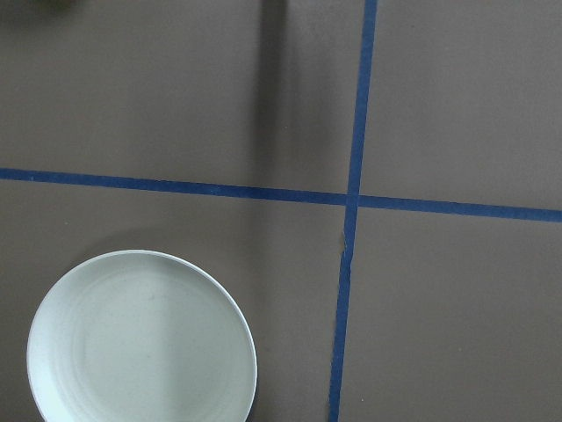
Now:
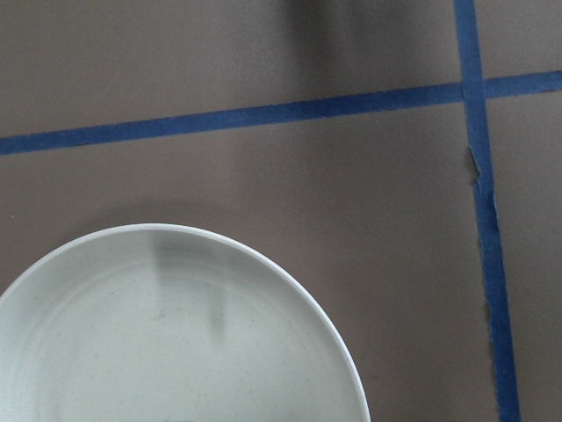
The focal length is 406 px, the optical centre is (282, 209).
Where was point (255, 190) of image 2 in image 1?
[217, 234]
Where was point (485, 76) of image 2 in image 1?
[360, 193]
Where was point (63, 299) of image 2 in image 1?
[96, 280]
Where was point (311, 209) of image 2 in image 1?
[248, 251]
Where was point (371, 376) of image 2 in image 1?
[266, 349]
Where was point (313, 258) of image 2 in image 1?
[245, 279]
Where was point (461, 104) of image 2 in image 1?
[344, 207]
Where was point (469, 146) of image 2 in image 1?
[343, 232]
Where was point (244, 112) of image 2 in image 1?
[218, 186]
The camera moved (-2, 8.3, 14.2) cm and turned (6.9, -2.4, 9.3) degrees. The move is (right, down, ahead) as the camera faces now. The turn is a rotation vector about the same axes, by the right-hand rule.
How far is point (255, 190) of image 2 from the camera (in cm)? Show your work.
In image 1: (217, 234)
Lens distortion: small
Without the rotation = (217, 234) rotated by (-6.9, 2.4, -9.3) degrees = (242, 292)
Disparity in y = 292 - 190 = 102 px
Pixels from centre = 292 - 209 = 83 px
Depth = (focal length * move down - pixels from centre * move ahead) / disparity = (406 * 8.3 - 83 * 14.2) / 102 = (3369.8 - 1178.6) / 102 = 2191.2 / 102 = 21.5 cm
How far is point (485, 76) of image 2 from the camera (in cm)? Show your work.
In image 1: (360, 193)
Lens distortion: small
Without the rotation = (360, 193) rotated by (-6.9, 2.4, -9.3) degrees = (378, 228)
Disparity in y = 228 - 76 = 152 px
Pixels from centre = 228 - 209 = 19 px
Depth = (focal length * move down - pixels from centre * move ahead) / disparity = (406 * 8.3 - 19 * 14.2) / 152 = (3369.8 - 269.8) / 152 = 3100 / 152 = 20.4 cm
